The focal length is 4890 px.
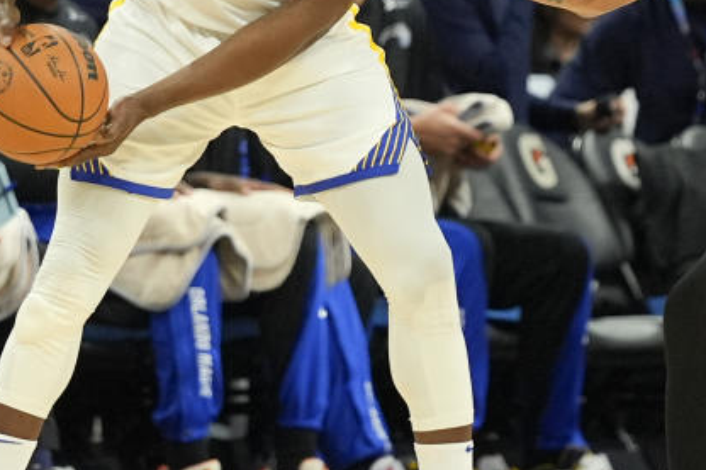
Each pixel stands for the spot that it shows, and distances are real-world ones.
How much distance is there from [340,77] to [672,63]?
7298mm

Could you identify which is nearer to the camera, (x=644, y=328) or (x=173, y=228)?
(x=173, y=228)

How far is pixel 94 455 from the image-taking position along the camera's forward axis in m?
14.8

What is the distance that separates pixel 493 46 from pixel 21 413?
23.5 feet

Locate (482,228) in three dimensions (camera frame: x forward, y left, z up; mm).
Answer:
(15542, -412, 21)

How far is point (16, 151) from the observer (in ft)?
30.0

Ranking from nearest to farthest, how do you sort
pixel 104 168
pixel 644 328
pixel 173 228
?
pixel 104 168
pixel 173 228
pixel 644 328

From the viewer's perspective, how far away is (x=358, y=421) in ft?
47.5

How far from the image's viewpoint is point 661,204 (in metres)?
16.4

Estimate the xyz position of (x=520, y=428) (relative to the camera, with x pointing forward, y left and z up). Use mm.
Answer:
(15529, -530, -614)

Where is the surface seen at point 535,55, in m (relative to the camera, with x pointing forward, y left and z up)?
(20.25, -0.76, 0.75)

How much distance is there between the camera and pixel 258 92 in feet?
32.0

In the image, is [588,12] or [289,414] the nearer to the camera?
[588,12]

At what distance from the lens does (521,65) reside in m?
16.6

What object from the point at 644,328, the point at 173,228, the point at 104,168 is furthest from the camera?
the point at 644,328

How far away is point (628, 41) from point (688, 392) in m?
7.29

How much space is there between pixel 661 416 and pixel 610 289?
471 mm

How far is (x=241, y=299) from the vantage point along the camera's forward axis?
14.4 meters

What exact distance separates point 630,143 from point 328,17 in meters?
7.26

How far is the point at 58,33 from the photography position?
927 centimetres

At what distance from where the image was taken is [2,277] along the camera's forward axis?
13796mm

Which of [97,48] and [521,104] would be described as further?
[521,104]

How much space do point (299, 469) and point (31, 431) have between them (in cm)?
473
